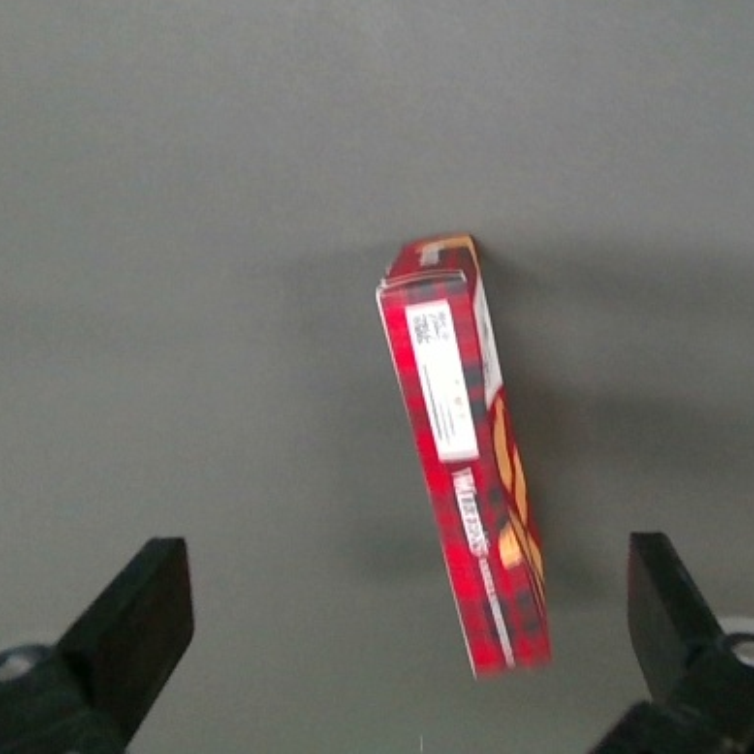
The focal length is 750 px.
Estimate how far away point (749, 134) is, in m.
0.397
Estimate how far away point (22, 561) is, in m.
0.511
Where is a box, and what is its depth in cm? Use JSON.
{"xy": [429, 297], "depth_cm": 34.1}
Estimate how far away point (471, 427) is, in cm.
35.2
